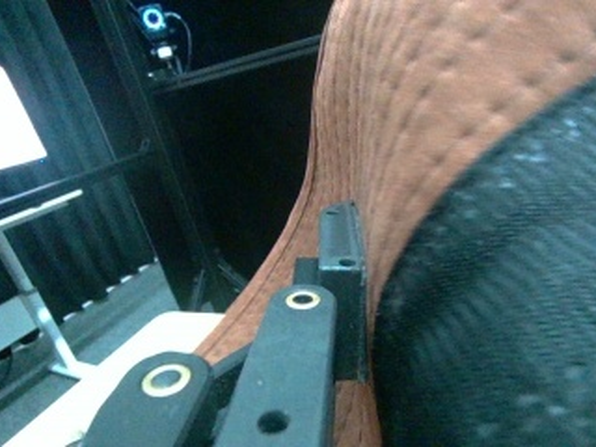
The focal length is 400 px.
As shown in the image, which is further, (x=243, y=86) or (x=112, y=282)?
(x=112, y=282)

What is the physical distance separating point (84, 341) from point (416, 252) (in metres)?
2.13

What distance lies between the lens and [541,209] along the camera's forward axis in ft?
0.19

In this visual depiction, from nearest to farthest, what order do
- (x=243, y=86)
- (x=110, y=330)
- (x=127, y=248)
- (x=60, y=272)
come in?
1. (x=243, y=86)
2. (x=110, y=330)
3. (x=60, y=272)
4. (x=127, y=248)

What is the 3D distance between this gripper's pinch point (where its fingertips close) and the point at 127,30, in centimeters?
138.8

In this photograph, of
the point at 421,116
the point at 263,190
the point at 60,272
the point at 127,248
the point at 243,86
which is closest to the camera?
the point at 421,116

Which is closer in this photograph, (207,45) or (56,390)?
(207,45)

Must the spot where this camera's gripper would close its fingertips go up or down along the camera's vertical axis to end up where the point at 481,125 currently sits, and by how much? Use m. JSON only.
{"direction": "up", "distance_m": 0.022}

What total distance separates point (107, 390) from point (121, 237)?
2000mm

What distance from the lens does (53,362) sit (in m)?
1.75

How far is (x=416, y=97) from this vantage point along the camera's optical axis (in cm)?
7.4

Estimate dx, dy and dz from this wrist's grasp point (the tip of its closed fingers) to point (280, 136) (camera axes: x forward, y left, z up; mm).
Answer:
(1226, 73, 293)

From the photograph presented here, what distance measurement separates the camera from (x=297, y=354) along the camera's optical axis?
6.5 cm

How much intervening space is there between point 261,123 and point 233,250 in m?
0.56

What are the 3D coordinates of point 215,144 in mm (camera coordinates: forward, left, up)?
(1464, 294, 284)

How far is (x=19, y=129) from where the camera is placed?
1.38m

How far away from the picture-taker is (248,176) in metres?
1.47

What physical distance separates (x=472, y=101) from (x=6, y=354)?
7.746ft

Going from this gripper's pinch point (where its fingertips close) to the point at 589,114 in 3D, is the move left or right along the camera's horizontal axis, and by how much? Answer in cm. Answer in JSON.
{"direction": "right", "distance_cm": 2.5}

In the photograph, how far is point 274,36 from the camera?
4.032 feet

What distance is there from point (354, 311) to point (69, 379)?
75.05 inches

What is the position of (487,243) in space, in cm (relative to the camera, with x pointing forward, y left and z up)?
(6.1, -3.0, -0.3)

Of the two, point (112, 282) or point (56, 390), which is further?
point (112, 282)

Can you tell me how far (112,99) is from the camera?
1.37 metres

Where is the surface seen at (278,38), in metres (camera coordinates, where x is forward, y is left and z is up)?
(1.226, 0.057, 0.563)

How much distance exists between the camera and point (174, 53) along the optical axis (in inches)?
52.11

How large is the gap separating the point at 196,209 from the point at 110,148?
346 mm
